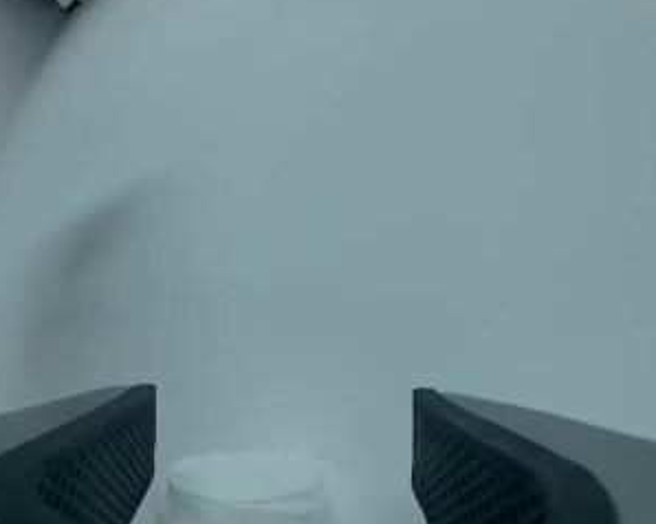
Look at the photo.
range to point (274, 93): 22.9cm
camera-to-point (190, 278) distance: 20.9cm
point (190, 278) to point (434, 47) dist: 21.9cm
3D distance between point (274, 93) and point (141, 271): 17.2cm
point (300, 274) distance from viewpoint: 17.8cm
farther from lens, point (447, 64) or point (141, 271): Point (141, 271)
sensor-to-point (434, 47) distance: 18.5cm
